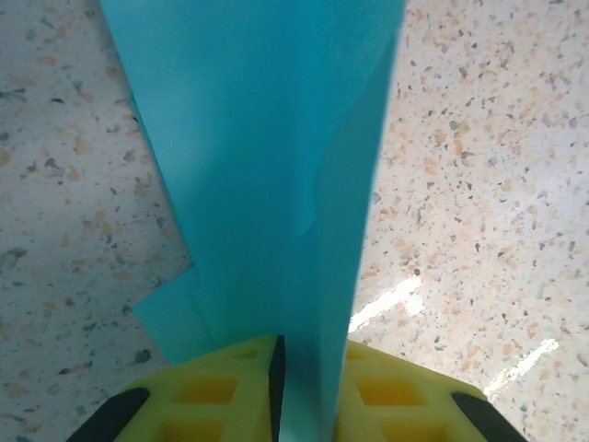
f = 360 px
Operator: Compute the distance along the gripper's forward axis from the finger tips to the blue paper at pixel (260, 94).
Options: 1.8 centimeters | 2.9 centimeters
Robot: 2.9 centimeters
Operator: With depth held fixed, what translation aligns the gripper with the blue paper at pixel (260, 94)?
Options: left: 1.0 centimeters and up: 6.0 centimeters | left: 1.0 centimeters and down: 6.0 centimeters
Robot: left: 1.0 centimeters and up: 6.0 centimeters
